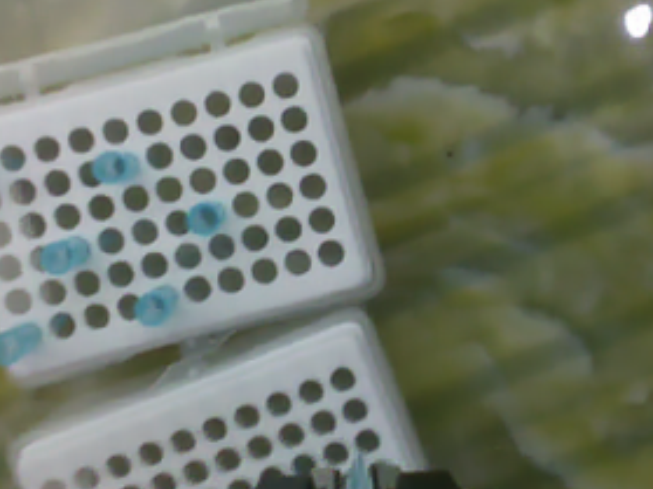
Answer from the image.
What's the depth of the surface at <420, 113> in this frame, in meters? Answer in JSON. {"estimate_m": 0.383}
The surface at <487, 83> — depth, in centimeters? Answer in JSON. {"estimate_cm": 38.0}
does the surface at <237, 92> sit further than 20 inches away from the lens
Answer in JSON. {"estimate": false}
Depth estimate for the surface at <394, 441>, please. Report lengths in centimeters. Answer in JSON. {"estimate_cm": 34.5}
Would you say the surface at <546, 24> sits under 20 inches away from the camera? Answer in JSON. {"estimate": true}
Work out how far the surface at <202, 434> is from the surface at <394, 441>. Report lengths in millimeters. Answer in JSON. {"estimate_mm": 63}
